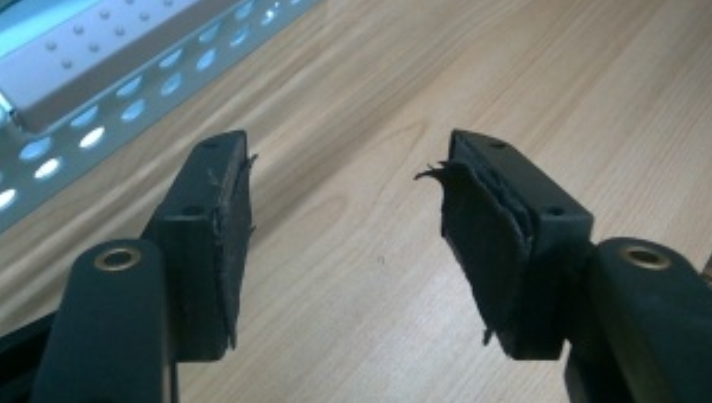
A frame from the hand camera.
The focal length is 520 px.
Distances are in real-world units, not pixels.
The point at 257,3 is how far from the point at 86,124?
Answer: roughly 6.6 centimeters
Depth to the point at 257,3, please.
Answer: roughly 16.2 centimeters
Now find how far the point at 46,20 is from the point at 357,309.
Answer: roughly 15.3 centimeters
What's the depth of the point at 86,124 in this frame?
Answer: roughly 13.7 centimeters
Going by depth from the camera, is the point at 708,81 the nearer one relative to the point at 46,20?
Answer: nope
What's the camera's distance to the point at 148,382?
Answer: roughly 5.3 centimeters
Distance from the point at 708,81 to the point at 148,382?
Answer: roughly 30.1 centimeters
Tell me if the point at 637,183 is farther away than the point at 357,309.
Answer: yep
